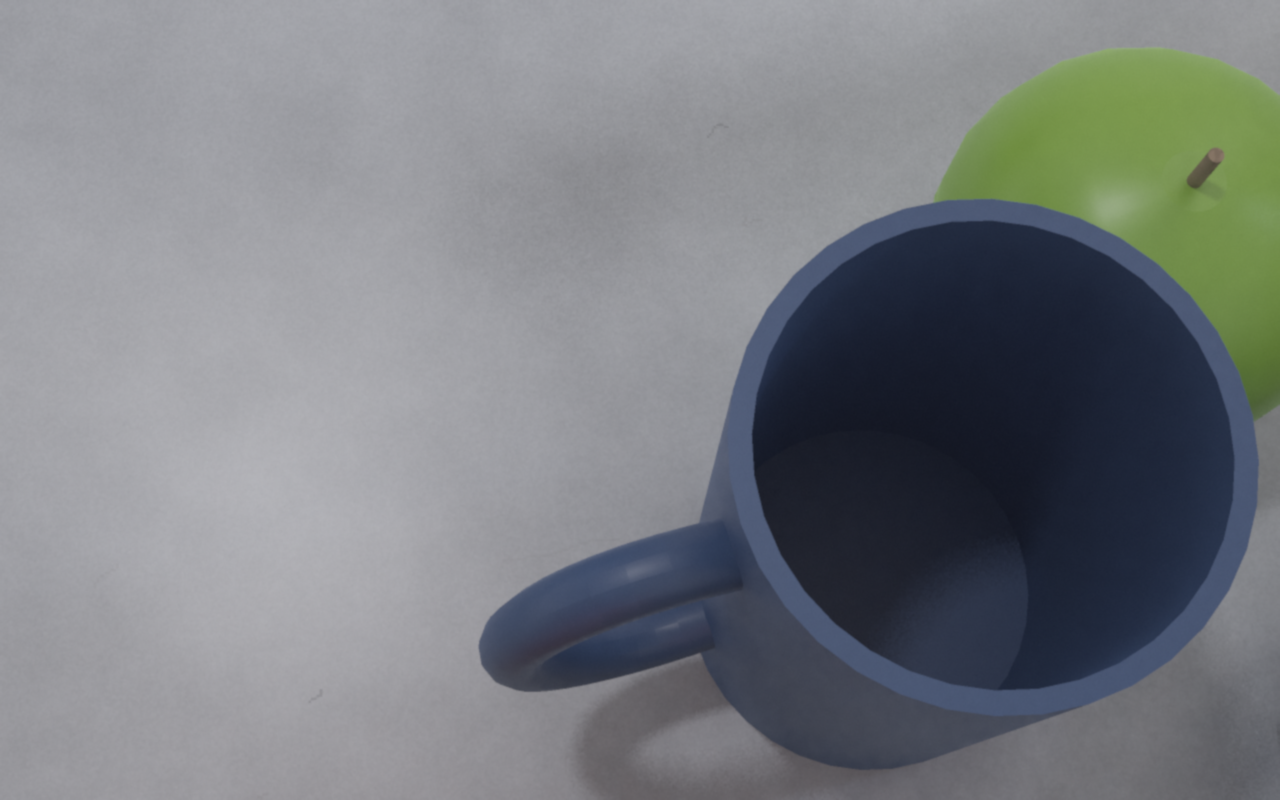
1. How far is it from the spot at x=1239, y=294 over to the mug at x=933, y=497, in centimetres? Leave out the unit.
7.3
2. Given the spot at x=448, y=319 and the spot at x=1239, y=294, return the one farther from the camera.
spot at x=448, y=319
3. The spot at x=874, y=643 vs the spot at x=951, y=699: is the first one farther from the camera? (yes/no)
Yes.
